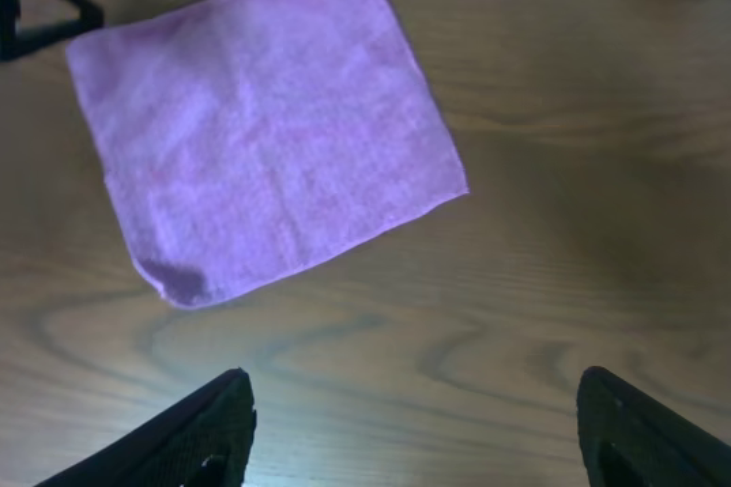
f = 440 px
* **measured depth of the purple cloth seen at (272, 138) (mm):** 400
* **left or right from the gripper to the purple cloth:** left
